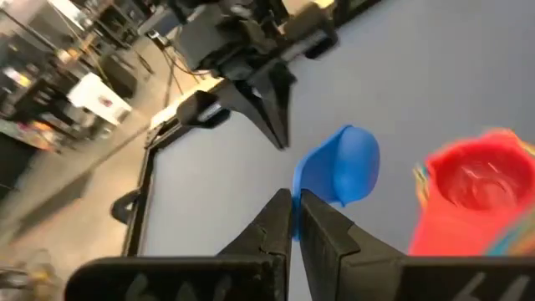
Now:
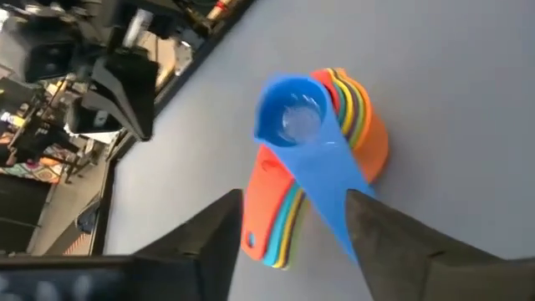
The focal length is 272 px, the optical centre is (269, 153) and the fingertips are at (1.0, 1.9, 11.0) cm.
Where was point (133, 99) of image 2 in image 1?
[282, 110]
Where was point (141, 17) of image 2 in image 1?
[318, 37]
